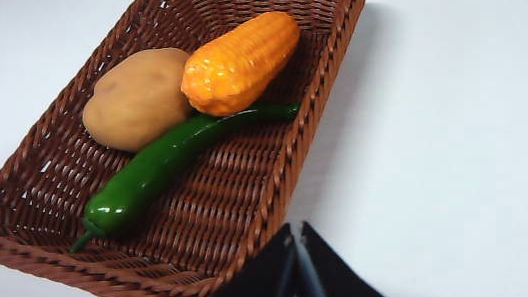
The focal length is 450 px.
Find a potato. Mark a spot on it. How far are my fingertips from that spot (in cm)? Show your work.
Where the fingertips would meet: at (299, 255), depth ≈ 12.3 cm
Potato: at (136, 103), depth ≈ 29.7 cm
Forward = object depth - fingertip depth = 29.7 - 12.3 = 17.4 cm
Right of the fingertips ≈ -10.7 cm
Down from the fingertips ≈ -5.9 cm
Total distance = √(forward² + right² + down²) = √(17.4² + (-10.7)² + (-5.9)²) = 21.3 cm
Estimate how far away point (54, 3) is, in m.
0.548
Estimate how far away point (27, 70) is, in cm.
46.8
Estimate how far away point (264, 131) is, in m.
0.335
